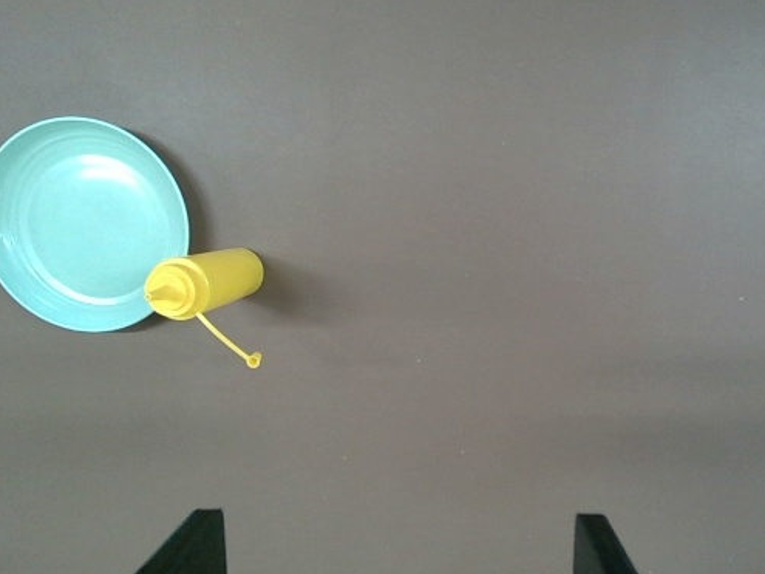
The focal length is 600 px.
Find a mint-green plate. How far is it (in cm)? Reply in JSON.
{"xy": [79, 222], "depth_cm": 57.3}
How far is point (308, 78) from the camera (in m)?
0.553
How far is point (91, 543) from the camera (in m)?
0.635
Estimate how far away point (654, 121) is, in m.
0.555
